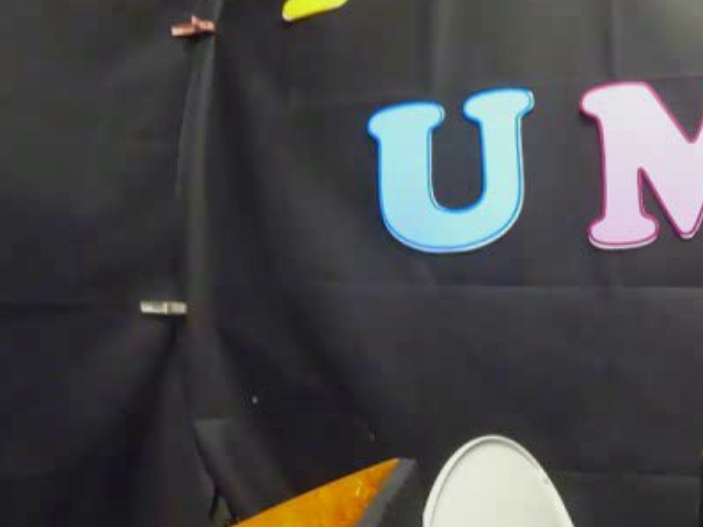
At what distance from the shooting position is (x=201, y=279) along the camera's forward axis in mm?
1312

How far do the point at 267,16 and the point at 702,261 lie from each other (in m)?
1.16

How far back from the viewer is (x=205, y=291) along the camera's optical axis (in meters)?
1.31

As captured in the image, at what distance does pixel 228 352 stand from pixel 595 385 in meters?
0.79

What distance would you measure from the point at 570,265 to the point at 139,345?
0.92 meters

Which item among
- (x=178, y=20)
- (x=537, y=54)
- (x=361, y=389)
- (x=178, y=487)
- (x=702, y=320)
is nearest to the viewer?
(x=702, y=320)

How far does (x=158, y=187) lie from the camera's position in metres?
1.31

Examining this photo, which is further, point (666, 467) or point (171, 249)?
point (171, 249)

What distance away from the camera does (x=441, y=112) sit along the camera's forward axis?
101.7 centimetres

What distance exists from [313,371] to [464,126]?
608 mm

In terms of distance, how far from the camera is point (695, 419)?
75.4 cm

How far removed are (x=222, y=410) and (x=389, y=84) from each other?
2.822 ft

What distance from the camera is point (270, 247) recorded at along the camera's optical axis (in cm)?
121.4

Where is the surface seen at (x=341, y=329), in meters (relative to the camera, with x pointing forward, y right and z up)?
(1.109, -0.023, -0.141)

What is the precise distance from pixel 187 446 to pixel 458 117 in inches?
39.42

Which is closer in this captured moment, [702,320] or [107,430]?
[702,320]

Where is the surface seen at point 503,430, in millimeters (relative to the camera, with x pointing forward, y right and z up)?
(928, 238, -327)

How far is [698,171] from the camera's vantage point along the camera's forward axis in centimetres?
76.4

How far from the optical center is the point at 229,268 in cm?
127.8

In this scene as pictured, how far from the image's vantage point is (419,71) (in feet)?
3.45

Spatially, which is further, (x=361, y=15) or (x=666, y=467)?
(x=361, y=15)

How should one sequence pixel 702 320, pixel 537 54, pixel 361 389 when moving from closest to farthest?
pixel 702 320 → pixel 537 54 → pixel 361 389

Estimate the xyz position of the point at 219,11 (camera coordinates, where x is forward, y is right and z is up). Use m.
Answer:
(1.409, -0.409, 0.734)
